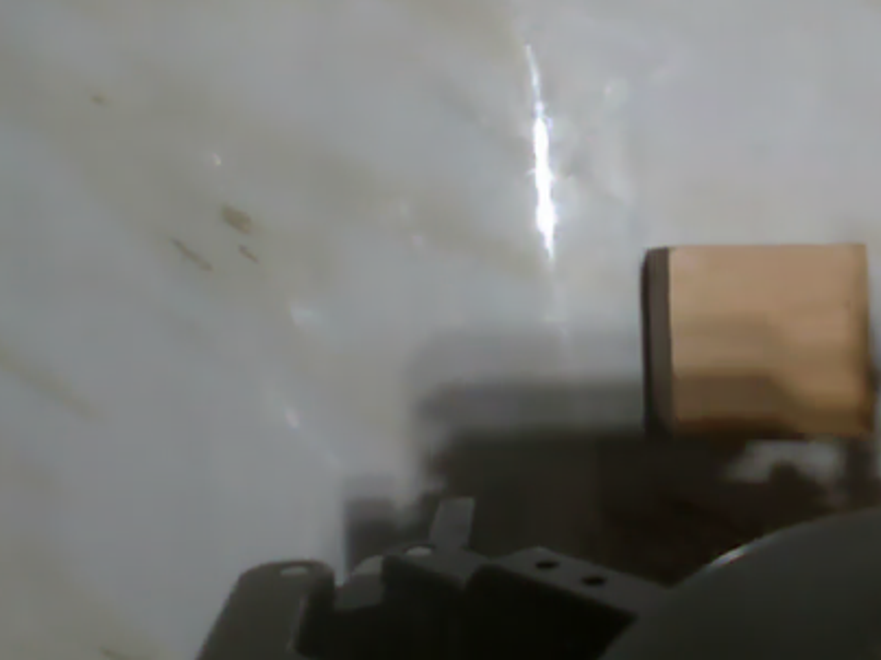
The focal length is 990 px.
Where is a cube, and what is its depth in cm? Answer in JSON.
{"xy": [759, 368], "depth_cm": 25.0}
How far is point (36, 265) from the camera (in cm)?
30.1
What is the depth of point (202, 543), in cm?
29.8
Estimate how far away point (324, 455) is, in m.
0.299
